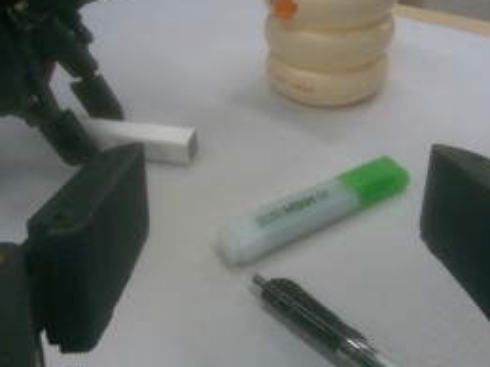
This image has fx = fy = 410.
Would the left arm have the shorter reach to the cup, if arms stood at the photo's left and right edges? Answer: no
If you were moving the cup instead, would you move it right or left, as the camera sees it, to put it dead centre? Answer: left
